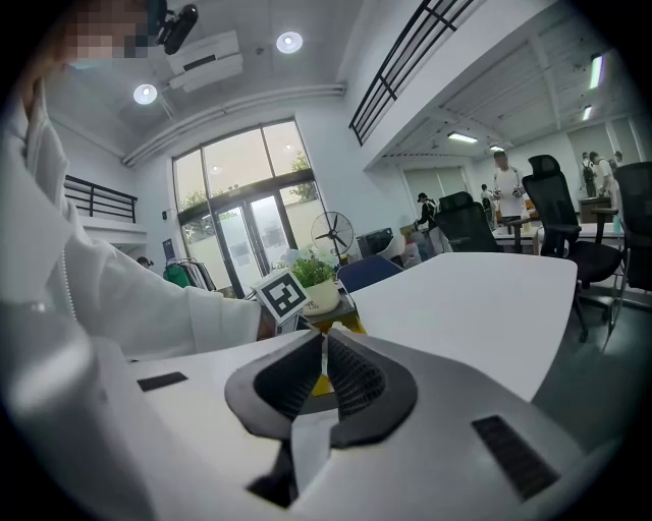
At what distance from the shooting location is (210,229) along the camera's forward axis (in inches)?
121.21

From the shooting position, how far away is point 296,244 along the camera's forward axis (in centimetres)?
347.3

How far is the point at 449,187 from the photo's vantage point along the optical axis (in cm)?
391.2

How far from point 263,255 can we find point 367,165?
10.288 ft

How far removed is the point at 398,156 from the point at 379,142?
53.54 inches

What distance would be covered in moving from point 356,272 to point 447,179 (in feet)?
17.816

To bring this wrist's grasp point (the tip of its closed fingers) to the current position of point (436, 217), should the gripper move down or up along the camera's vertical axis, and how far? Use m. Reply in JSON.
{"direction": "up", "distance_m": 0.406}

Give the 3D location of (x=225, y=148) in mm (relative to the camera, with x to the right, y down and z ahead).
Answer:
(-2557, -2727, 3032)

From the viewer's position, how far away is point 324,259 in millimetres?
342

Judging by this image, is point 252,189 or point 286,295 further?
point 252,189

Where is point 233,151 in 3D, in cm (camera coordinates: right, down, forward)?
(-231.5, -261.0, 308.2)

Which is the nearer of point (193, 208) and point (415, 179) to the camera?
point (193, 208)

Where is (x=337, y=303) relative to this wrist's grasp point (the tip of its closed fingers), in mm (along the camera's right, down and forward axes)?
(36, 71, 278)

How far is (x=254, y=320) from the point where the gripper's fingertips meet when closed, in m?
0.166

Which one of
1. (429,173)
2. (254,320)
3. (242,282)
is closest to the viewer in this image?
(254,320)

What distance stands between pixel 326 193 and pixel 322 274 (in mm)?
3253

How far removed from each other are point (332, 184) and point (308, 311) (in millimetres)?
3411

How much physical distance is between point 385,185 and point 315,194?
1752 mm

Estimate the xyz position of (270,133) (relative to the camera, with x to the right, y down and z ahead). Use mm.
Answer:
(-1443, -3138, 3244)

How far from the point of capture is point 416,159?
3.555 metres

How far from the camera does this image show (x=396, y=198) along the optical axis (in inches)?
140.34

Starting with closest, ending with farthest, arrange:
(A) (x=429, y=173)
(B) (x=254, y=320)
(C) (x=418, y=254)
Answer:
1. (B) (x=254, y=320)
2. (C) (x=418, y=254)
3. (A) (x=429, y=173)

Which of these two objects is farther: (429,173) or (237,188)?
(429,173)

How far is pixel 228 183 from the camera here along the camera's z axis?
3099mm

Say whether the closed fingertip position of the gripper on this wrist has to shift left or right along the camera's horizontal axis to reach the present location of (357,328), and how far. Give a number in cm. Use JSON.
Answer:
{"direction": "right", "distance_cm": 8.2}

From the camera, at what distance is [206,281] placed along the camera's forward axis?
2.602m

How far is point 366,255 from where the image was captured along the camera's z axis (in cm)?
284.2
